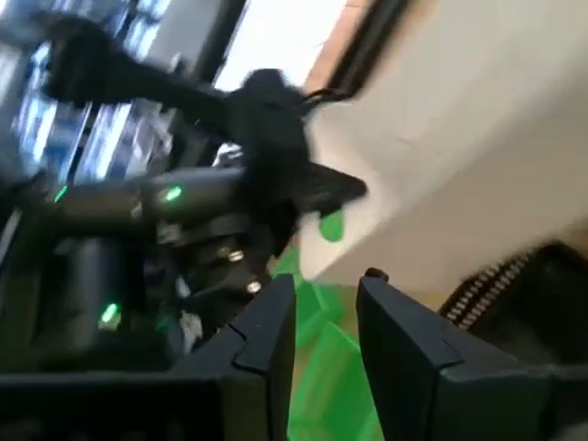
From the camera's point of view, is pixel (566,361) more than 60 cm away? no
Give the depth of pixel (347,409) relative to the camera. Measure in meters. 0.495
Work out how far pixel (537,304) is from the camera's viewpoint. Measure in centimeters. 36.5
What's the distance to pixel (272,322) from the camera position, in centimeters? 7.5
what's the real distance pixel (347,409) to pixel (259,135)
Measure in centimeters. 40.2
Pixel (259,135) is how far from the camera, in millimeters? 226
